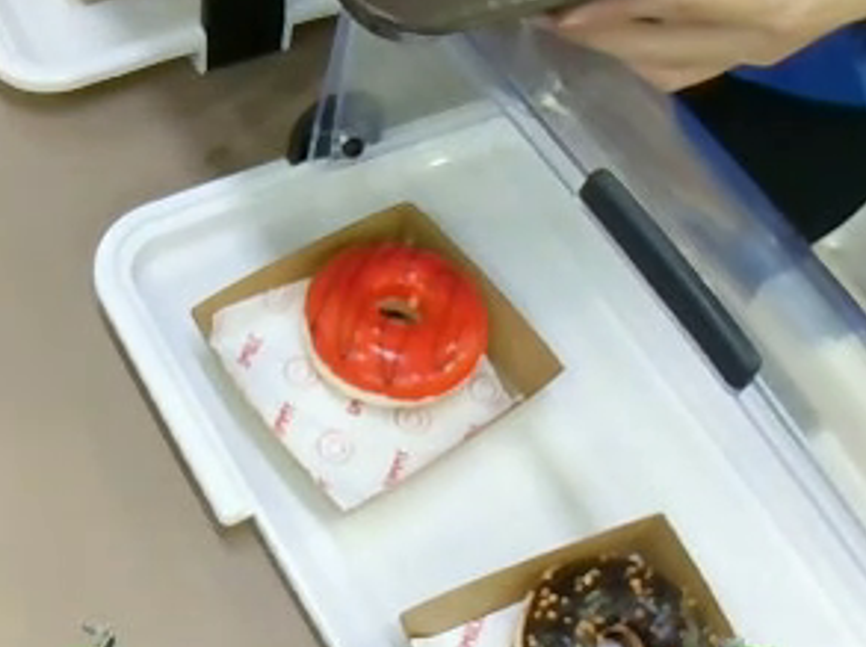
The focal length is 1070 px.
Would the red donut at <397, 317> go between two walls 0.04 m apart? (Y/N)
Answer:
N
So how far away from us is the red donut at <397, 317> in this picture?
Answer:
Roughly 0.528 m.
